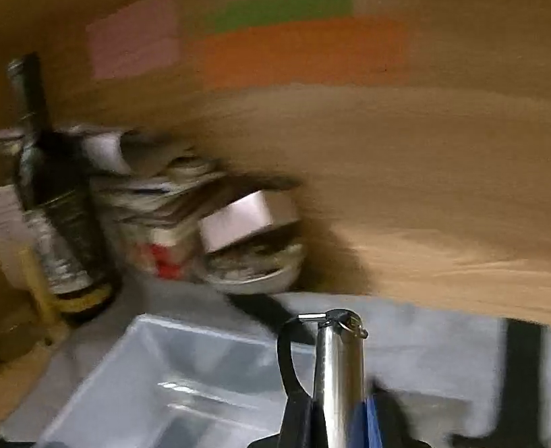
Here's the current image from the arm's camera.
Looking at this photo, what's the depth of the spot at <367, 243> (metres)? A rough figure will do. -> 0.42 metres.
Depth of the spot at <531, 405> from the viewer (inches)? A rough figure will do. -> 9 inches.
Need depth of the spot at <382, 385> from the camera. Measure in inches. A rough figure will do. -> 11 inches.
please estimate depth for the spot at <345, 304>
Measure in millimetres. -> 372 millimetres.
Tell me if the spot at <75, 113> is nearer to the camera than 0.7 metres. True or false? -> True.
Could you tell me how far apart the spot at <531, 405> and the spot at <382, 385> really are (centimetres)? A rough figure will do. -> 12 centimetres.
